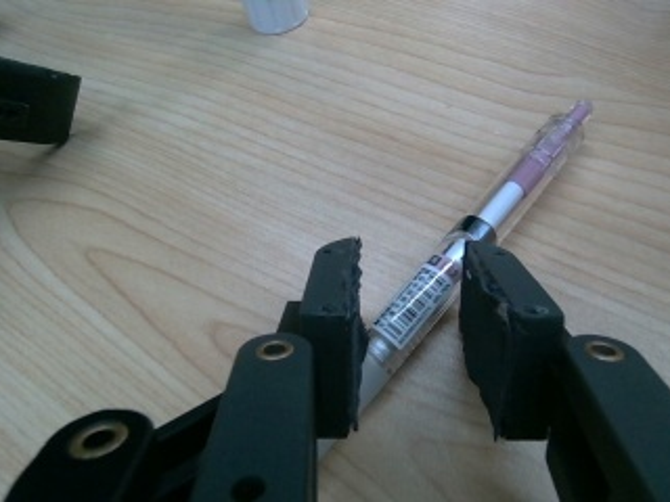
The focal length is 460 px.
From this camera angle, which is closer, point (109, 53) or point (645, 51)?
point (645, 51)

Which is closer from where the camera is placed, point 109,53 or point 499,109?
point 499,109

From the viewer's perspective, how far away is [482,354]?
3.13 inches

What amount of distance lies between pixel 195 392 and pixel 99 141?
102 mm

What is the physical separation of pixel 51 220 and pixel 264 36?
103 millimetres

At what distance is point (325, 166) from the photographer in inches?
5.67

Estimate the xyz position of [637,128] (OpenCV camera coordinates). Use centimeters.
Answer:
(9.4, -3.8, 13.3)

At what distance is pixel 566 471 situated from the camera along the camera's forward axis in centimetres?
6.5

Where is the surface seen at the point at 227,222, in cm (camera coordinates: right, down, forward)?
(-3.2, -0.8, 13.9)

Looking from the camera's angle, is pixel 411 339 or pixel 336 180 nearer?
pixel 411 339

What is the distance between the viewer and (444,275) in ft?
0.311

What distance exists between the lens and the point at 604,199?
0.402 feet

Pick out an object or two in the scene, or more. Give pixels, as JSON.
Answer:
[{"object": "clear pen", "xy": [520, 187]}]

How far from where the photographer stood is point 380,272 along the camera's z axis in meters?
0.122

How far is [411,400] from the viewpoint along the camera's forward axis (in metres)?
0.104

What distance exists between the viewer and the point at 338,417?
0.245 feet

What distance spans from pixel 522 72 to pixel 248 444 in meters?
0.151

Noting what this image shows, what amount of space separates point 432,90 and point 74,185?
0.406 ft
